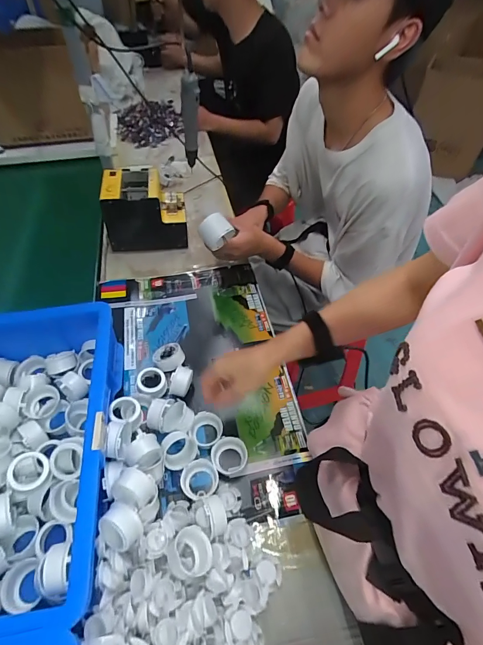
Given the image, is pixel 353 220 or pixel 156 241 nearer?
pixel 353 220

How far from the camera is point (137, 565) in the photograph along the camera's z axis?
436mm

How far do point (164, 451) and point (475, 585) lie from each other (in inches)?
15.74

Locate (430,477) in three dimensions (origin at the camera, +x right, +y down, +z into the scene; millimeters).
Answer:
(113, 93, 214)

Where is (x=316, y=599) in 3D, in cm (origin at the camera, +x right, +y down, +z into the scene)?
(9.3, 34.6, 44.2)

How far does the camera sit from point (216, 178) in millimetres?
1016

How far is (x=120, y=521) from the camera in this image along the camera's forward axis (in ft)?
1.374

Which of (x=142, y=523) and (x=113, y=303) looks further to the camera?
(x=113, y=303)

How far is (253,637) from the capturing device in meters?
0.409

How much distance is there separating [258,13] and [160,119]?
47.8cm

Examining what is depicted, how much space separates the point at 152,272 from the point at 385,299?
53.1 centimetres

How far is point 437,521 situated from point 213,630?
337 millimetres

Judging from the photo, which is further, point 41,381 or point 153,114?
point 153,114

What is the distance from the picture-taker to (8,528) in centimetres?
41.6

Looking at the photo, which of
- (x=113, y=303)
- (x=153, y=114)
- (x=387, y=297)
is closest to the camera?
(x=387, y=297)

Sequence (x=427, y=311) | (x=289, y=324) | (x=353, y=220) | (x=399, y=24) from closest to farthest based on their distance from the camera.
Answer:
(x=427, y=311) → (x=399, y=24) → (x=353, y=220) → (x=289, y=324)

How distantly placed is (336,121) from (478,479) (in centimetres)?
64.2

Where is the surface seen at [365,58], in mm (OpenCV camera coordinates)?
(189, -403, 538)

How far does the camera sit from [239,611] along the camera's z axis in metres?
0.415

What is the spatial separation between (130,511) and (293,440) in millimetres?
261

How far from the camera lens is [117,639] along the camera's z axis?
13.60 inches

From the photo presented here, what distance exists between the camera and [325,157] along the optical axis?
26.94 inches

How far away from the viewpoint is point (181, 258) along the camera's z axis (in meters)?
0.826
